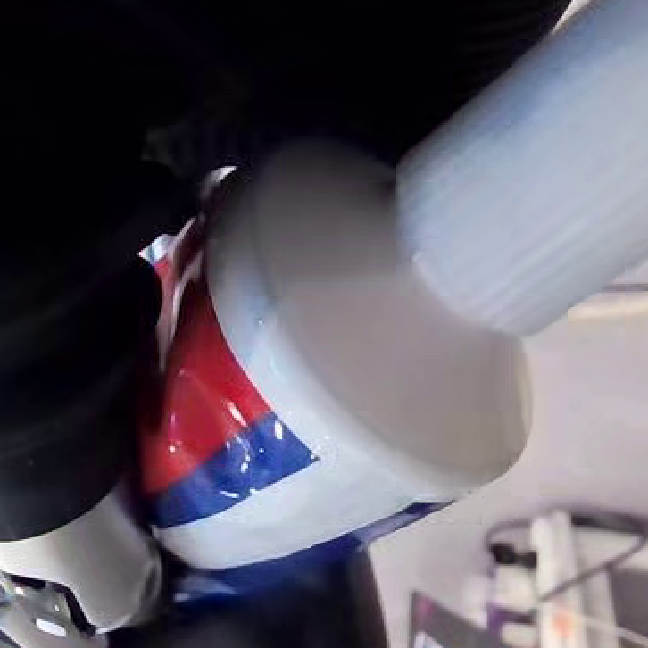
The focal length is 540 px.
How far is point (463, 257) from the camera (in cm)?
7.9
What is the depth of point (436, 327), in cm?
8.4
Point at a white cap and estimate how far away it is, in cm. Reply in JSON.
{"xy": [622, 131], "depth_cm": 6.4}
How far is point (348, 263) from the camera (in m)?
0.079
